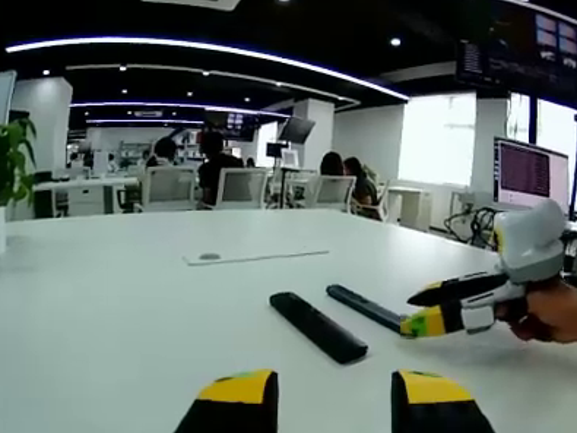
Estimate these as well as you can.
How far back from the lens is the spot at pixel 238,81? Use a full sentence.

The camera is separated from the spot at pixel 238,81 by 5.79 meters.

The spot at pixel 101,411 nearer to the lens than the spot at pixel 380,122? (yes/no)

Yes

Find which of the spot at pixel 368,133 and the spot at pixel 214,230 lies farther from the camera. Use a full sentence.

Between the spot at pixel 368,133 and the spot at pixel 214,230, the greater distance from the camera belongs to the spot at pixel 368,133.

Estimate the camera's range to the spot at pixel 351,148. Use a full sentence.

The range from the camera to the spot at pixel 351,148 is 6.26 meters.

